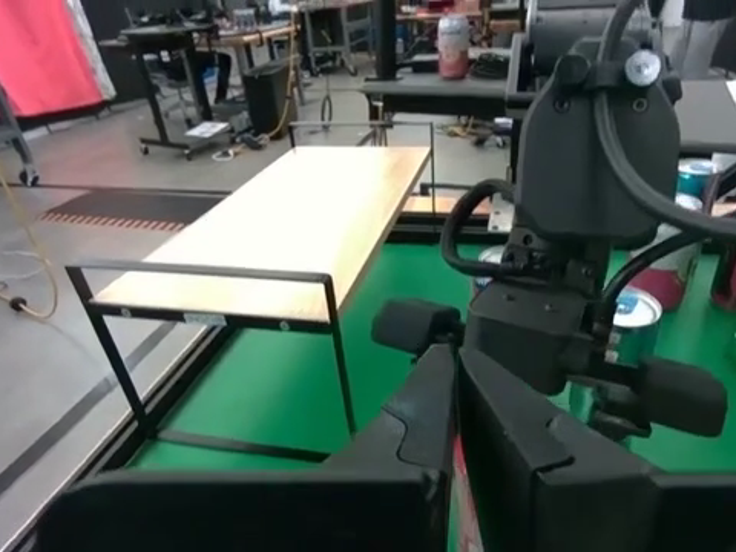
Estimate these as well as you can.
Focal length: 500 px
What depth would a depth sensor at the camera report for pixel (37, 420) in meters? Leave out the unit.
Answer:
1.75
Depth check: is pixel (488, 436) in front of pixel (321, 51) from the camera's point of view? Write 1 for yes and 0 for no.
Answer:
1
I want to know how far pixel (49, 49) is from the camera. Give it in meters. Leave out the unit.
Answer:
4.91
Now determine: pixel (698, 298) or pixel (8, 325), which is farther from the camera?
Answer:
pixel (8, 325)
